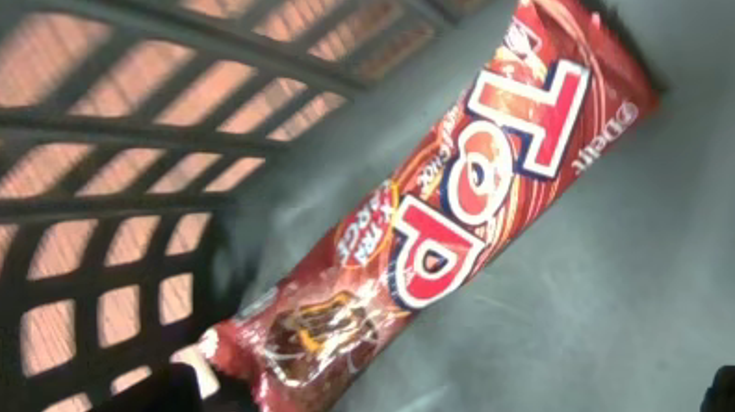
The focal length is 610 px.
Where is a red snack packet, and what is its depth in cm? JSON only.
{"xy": [557, 95], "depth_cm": 17.0}
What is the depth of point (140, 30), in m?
0.12
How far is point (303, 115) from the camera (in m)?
0.19
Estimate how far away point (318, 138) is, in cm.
21.1
